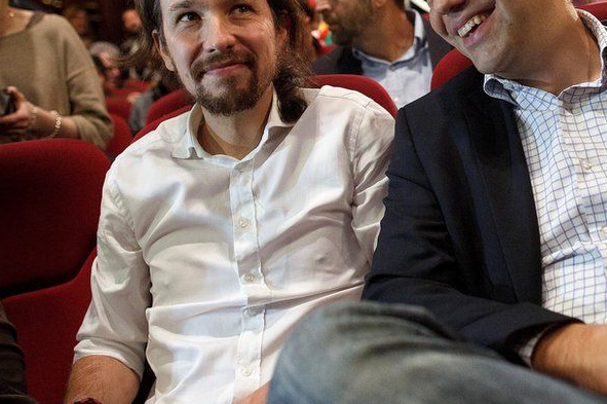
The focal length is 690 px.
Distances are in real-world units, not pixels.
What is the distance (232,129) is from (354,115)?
26 centimetres

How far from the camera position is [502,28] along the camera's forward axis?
3.87 feet

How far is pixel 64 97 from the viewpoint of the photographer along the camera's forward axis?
249 cm

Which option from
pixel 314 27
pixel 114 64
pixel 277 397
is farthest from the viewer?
pixel 314 27

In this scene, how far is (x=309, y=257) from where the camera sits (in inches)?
52.0

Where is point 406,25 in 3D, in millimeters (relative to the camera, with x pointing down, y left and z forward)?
(-812, -472, 3115)

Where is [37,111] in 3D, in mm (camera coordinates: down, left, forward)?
(-282, 819, 2198)

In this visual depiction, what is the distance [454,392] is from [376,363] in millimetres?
90

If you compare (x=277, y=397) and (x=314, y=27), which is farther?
(x=314, y=27)

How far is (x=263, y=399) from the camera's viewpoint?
1.12 m

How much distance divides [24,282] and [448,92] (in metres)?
1.07

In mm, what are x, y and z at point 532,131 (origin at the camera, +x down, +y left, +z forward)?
(-127, -412, 1213)

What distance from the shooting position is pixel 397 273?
112cm

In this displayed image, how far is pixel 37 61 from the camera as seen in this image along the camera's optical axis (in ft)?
8.06

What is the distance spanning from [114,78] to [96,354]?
5.89 meters

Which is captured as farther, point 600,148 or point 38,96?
point 38,96

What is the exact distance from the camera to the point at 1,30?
2463 millimetres

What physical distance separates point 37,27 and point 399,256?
1.87 m

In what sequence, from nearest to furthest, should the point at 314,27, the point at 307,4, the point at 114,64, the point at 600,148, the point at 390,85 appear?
1. the point at 600,148
2. the point at 114,64
3. the point at 390,85
4. the point at 307,4
5. the point at 314,27

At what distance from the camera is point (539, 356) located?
0.93m

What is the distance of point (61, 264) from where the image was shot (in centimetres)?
169

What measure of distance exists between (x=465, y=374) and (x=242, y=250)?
0.68 metres

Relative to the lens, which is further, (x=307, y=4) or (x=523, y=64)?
(x=307, y=4)
